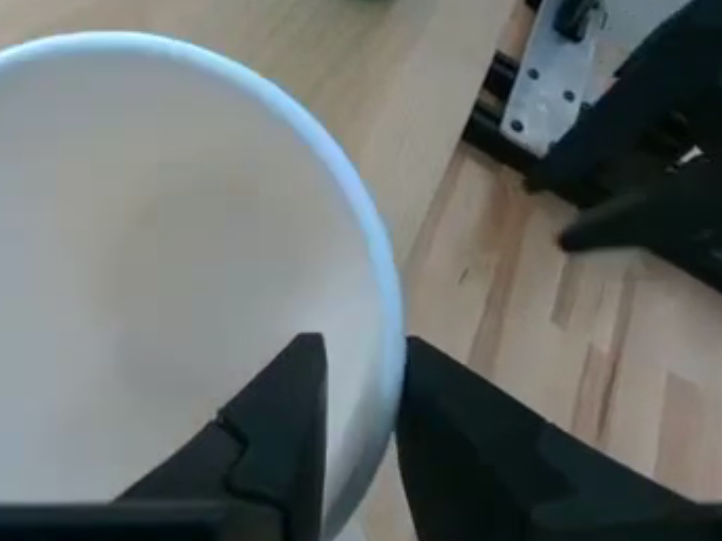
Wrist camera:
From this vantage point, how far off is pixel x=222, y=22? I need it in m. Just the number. 0.241
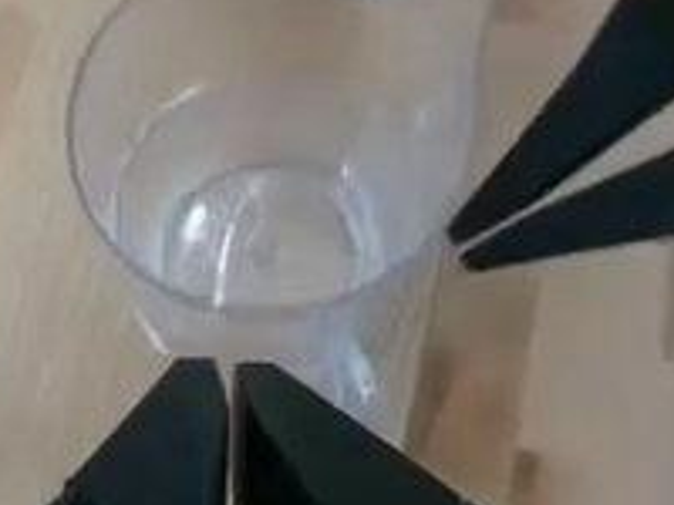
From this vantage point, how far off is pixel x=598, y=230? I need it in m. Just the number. 0.193
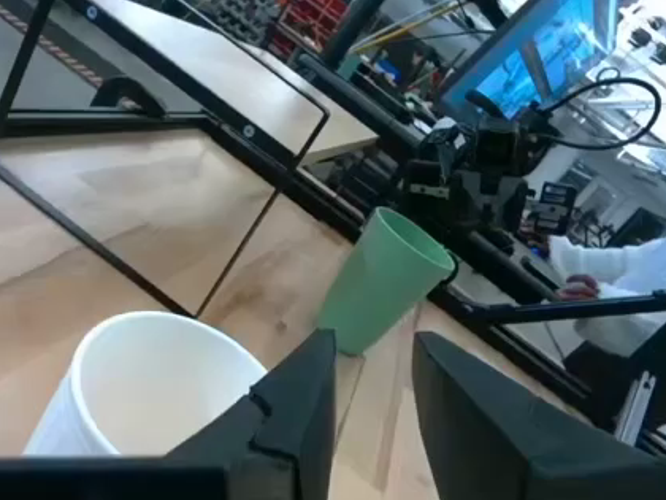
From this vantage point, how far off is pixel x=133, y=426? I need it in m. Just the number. 0.230
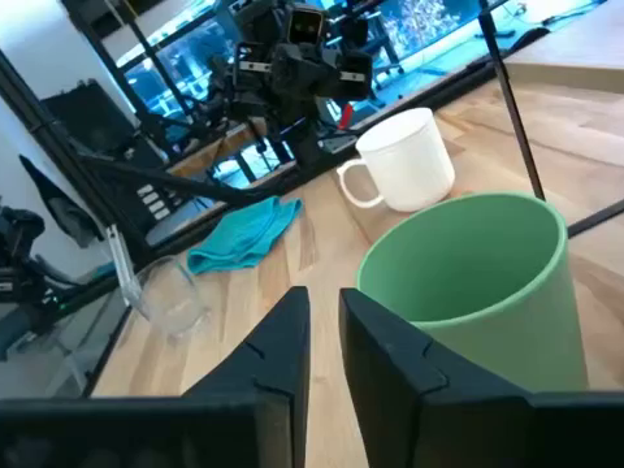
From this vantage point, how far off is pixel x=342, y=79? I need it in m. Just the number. 0.561
